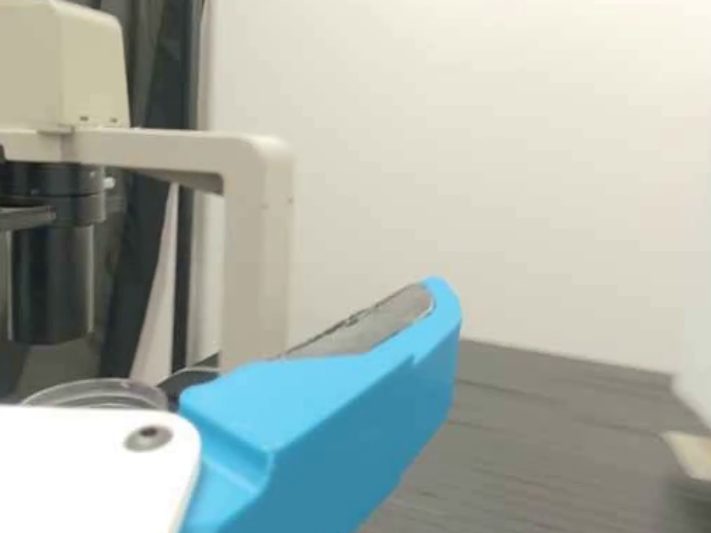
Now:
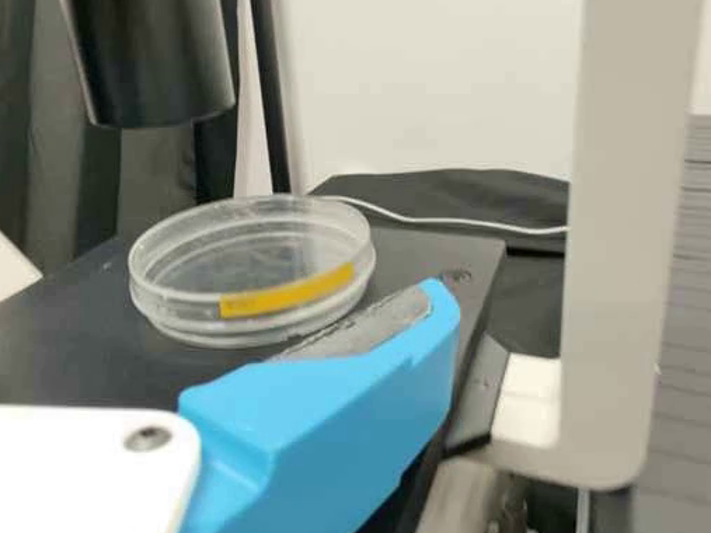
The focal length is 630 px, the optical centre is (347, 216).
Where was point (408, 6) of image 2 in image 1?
[300, 219]
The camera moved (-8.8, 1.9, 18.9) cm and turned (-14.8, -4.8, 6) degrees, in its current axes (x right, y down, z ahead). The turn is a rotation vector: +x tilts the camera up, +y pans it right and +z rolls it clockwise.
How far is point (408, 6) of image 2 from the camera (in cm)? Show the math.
In image 1: (300, 219)
Lens distortion: small
Corrected for the turn = (300, 219) rotated by (14.8, 4.8, -6) degrees = (344, 56)
Disparity in x = 344 − 408 = -64 px
Pixels from centre = 344 − 347 = -3 px
Depth = (focal length × move right − pixels from centre × move ahead) ÷ disparity = (630 × (-8.8) − (-3) × 18.9) ÷ (-64) = (-5544 − (-56.7)) ÷ (-64) = -5487.3 ÷ (-64) = 85.7 cm
